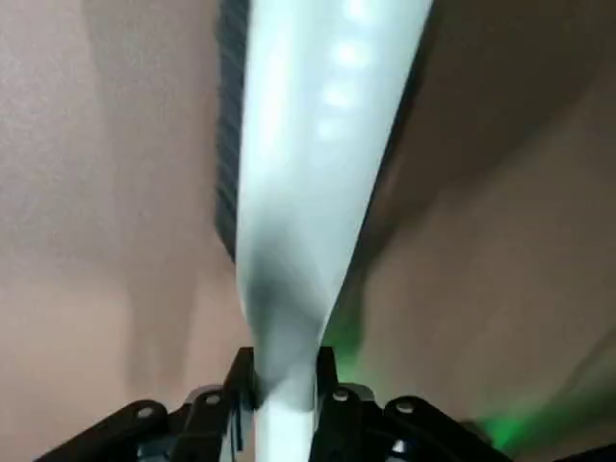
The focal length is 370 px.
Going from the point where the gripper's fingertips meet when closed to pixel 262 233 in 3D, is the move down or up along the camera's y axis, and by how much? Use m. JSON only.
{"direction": "up", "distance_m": 0.054}

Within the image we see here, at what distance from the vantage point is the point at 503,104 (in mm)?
162

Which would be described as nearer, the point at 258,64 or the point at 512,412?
the point at 258,64

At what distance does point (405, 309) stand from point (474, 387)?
0.551 feet

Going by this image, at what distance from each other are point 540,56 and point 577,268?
175mm

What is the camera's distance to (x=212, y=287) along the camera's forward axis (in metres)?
0.182

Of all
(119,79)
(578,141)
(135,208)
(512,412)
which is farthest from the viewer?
(512,412)

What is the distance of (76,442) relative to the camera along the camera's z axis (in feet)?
0.297

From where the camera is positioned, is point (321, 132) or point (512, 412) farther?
point (512, 412)

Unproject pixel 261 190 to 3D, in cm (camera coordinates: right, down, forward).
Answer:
(-1.7, -1.5, 13.3)

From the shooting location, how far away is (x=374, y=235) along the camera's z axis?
0.190m

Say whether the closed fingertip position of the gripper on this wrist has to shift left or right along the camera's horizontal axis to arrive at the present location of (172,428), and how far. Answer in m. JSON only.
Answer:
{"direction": "left", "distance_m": 0.029}

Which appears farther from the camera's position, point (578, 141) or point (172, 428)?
point (578, 141)

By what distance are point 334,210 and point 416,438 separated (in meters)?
0.078

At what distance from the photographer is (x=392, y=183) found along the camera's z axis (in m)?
0.172

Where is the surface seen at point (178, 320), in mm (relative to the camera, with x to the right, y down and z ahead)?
(-67, 45, 190)

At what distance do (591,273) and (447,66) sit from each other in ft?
0.729

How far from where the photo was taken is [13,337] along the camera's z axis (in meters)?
0.169

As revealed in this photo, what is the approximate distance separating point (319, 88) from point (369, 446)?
0.351 feet

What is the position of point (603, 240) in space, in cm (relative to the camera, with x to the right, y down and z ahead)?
(19.8, 0.5, 24.9)

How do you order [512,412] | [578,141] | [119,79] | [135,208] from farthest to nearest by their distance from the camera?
[512,412]
[578,141]
[135,208]
[119,79]

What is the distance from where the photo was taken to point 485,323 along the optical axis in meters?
0.276

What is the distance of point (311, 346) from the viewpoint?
13.6cm

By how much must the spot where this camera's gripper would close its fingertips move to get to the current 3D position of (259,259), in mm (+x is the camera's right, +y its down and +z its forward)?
(-10, -45, -18)

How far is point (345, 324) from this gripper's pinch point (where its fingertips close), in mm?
80

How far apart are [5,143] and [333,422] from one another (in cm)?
13.3

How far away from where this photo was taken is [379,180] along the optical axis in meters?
0.170
